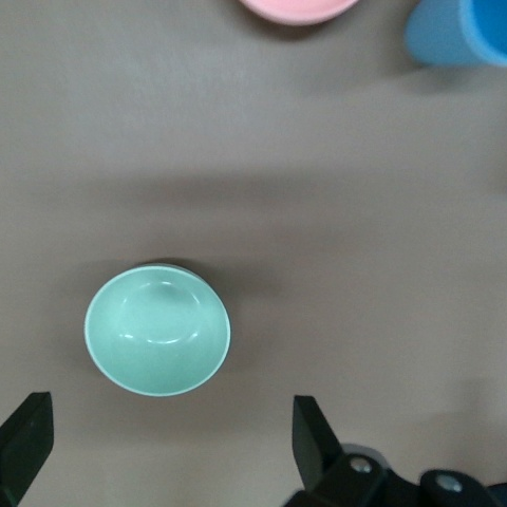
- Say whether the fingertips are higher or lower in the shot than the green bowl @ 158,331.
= lower
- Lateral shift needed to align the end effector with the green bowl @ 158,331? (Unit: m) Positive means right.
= -0.033
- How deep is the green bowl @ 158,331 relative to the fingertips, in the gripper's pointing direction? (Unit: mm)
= 260
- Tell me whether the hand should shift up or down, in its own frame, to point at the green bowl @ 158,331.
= down
